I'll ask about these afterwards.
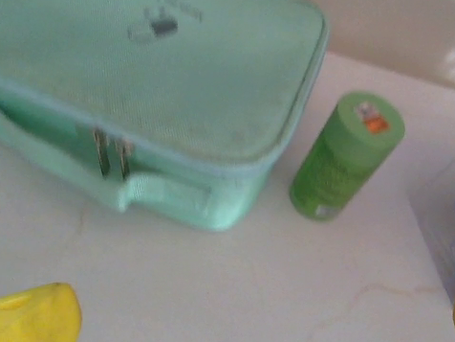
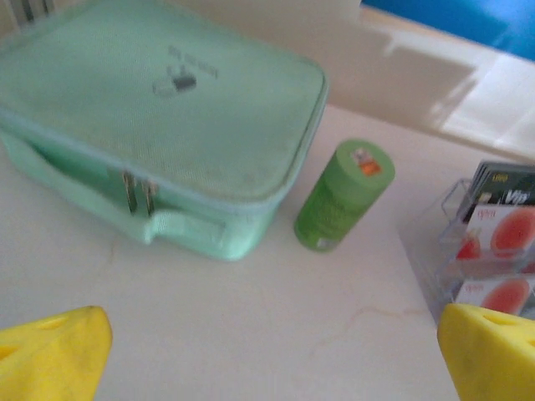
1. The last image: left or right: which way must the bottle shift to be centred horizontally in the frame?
left
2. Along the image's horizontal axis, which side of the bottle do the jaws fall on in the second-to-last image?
left
